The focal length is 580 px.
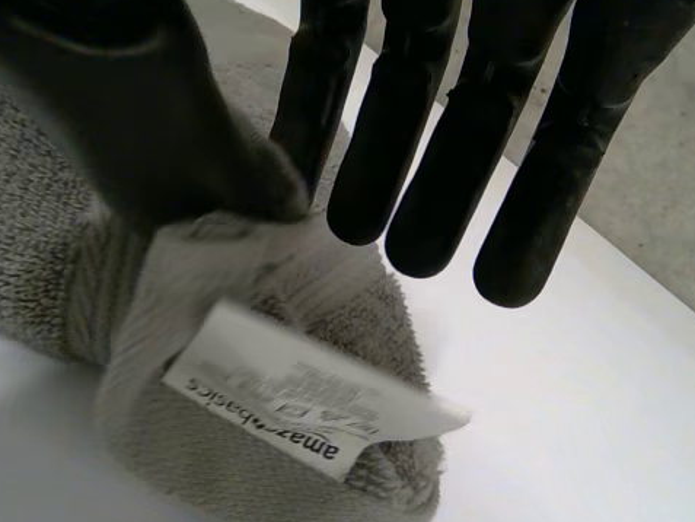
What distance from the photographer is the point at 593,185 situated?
0.623 meters

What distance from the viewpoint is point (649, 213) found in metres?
0.608

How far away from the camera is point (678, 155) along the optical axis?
1.913ft

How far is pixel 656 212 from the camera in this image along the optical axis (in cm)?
60.5

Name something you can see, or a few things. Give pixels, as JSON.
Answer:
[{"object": "white fabric label", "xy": [308, 398]}]

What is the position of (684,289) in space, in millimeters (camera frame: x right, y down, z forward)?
(358, 31, 612)

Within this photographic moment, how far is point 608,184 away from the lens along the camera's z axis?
0.617 meters

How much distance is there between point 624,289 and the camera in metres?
0.513

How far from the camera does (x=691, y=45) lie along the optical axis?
0.556 meters

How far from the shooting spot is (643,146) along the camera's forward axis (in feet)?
1.950
